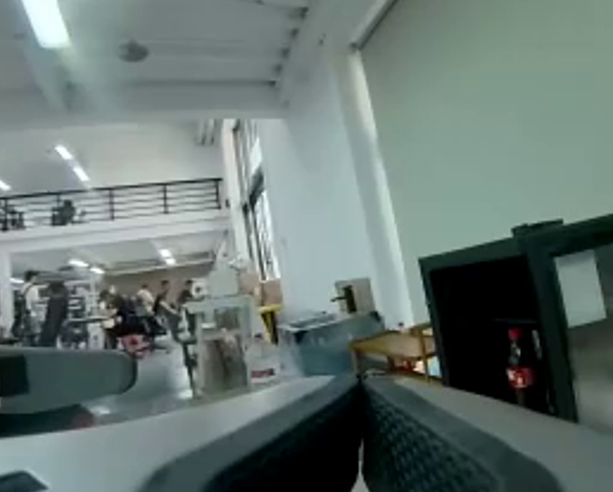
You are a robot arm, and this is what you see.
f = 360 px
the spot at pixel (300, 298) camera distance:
143.7 in.
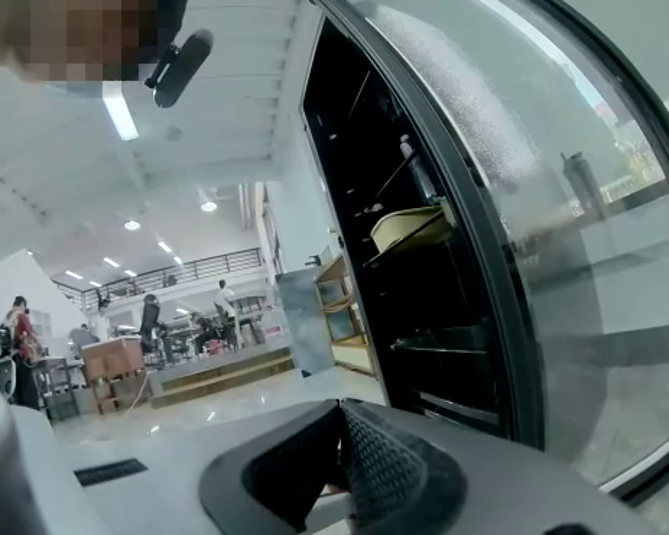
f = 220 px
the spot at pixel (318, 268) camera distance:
70.2 in.
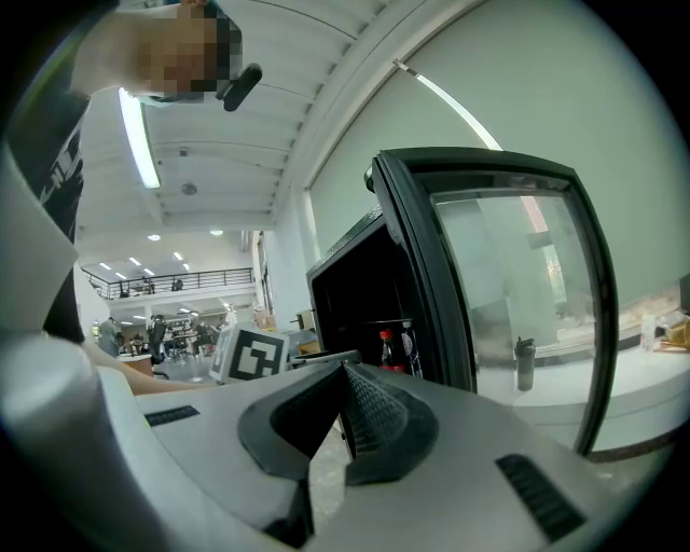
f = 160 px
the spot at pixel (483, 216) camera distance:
5.3 in.
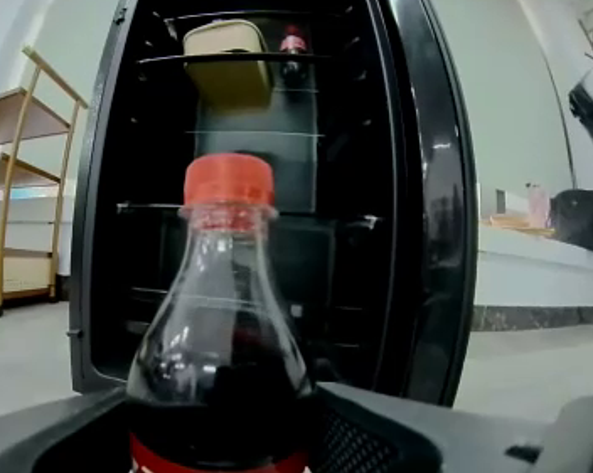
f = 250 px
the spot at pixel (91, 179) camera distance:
8.9 in.
